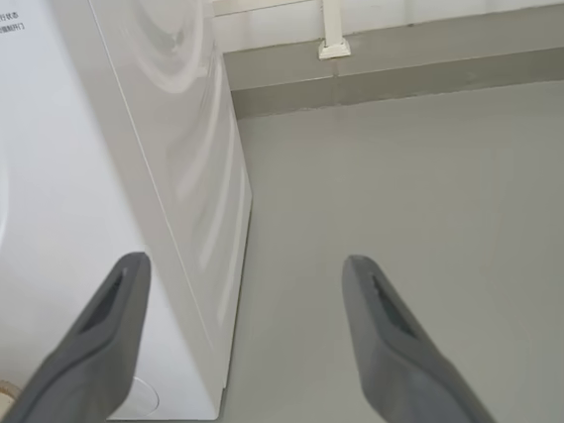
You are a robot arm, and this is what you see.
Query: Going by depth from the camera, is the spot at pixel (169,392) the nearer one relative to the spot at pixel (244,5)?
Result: yes
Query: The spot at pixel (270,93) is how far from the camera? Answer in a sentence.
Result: In this image, the depth of the spot at pixel (270,93) is roughly 40 inches.
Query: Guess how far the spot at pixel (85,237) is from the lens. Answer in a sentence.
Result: The scene depth at the spot at pixel (85,237) is 14 inches.
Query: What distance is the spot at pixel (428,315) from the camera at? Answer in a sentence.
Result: The distance between the lens and the spot at pixel (428,315) is 23 inches.
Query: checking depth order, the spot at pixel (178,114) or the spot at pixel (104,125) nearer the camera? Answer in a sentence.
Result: Between the spot at pixel (178,114) and the spot at pixel (104,125), the one closer to the camera is the spot at pixel (104,125).
